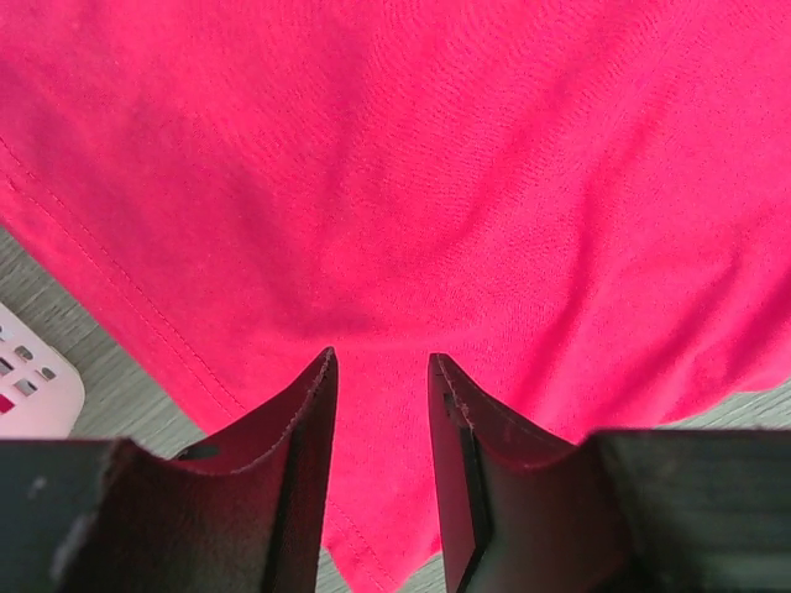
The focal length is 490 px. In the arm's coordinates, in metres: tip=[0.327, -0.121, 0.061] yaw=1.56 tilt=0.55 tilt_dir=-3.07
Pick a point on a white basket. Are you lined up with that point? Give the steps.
White basket: at (42, 389)
Going straight down, the gripper lands at: (393, 305)
Offset right in the image ≈ -0.132 m
Offset up in the image ≈ -0.026 m
Image right, in the arm's axes = (cos(yaw), sin(yaw)) = (cos(1.56), sin(1.56)) = (0.011, 1.000)
Image up, in the arm's axes = (-sin(yaw), cos(yaw)) = (-1.000, 0.011)
Move = offset right × image right + offset up × image up = -0.132 × (0.011, 1.000) + (-0.026) × (-1.000, 0.011) = (0.025, -0.132) m
New position = tip + move = (0.327, -0.121) + (0.025, -0.132) = (0.352, -0.253) m
Length of the move = √(0.025² + (-0.132)²) = 0.134 m
Lined up (within 0.02 m)? 0.134 ≥ 0.02, so no
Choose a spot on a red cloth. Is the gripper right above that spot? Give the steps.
Red cloth: at (532, 190)
Going straight down, the gripper lands at: (393, 305)
Offset right in the image ≈ 0.051 m
Offset up in the image ≈ 0.046 m
Image right, in the arm's axes = (cos(yaw), sin(yaw)) = (cos(1.56), sin(1.56)) = (0.011, 1.000)
Image up, in the arm's axes = (-sin(yaw), cos(yaw)) = (-1.000, 0.011)
Move = offset right × image right + offset up × image up = 0.051 × (0.011, 1.000) + 0.046 × (-1.000, 0.011) = (-0.045, 0.052) m
New position = tip + move = (0.327, -0.121) + (-0.045, 0.052) = (0.282, -0.069) m
Length of the move = √((-0.045)² + 0.052²) = 0.069 m
Lined up (within 0.02 m)? 0.069 ≥ 0.02, so no
